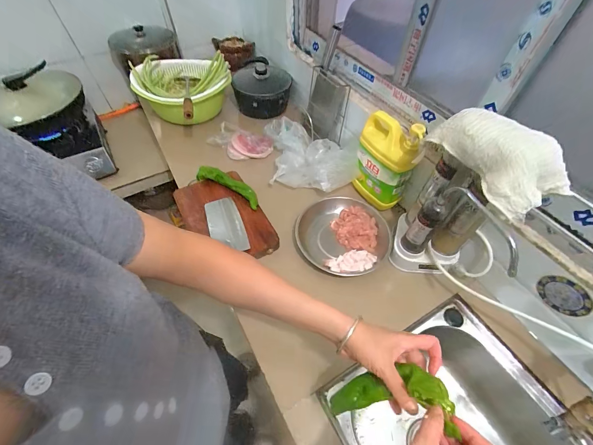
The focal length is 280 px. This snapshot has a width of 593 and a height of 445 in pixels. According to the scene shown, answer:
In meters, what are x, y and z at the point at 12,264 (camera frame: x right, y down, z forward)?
(-0.165, 0.024, 0.162)

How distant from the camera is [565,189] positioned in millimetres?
403

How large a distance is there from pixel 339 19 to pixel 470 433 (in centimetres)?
146.2

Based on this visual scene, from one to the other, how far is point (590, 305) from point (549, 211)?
164mm

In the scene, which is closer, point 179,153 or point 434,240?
point 434,240

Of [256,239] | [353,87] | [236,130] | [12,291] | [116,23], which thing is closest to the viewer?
[12,291]

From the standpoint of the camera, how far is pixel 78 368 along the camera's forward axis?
174mm

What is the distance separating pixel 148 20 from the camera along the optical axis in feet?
3.740

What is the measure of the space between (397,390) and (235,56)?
50.39 inches

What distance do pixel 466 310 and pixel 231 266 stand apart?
20.92 inches

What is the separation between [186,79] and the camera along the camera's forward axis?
37.73 inches

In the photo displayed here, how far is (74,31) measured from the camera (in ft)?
3.398

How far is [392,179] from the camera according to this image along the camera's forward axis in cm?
64.9

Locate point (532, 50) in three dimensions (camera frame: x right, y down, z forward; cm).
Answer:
(35.5, -25.8, 41.9)

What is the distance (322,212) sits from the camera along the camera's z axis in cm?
72.8

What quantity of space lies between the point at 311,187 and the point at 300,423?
55.1cm

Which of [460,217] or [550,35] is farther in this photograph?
[460,217]

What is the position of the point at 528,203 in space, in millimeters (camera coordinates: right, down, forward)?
(331, -27, 397)

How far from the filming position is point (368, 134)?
666mm

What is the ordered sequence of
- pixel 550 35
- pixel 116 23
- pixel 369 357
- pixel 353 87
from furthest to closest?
pixel 116 23
pixel 353 87
pixel 550 35
pixel 369 357

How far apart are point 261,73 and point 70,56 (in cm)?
78.7

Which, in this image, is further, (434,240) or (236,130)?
(236,130)

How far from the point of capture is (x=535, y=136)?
0.407 m
